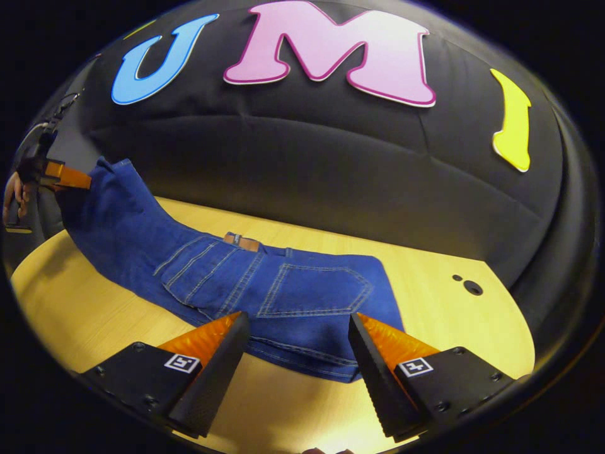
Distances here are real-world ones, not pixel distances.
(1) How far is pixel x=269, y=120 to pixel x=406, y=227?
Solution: 36.8cm.
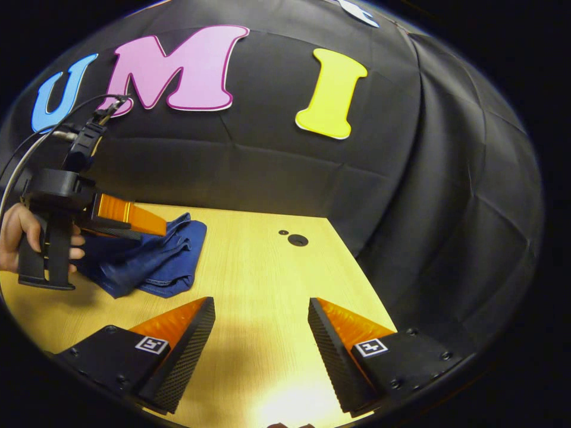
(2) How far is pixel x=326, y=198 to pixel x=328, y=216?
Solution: 8.1cm.
